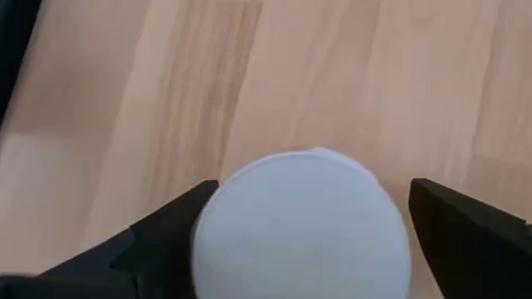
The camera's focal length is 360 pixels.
The separation between the fingertips and the cap @ [300, 238] measures four centimetres.
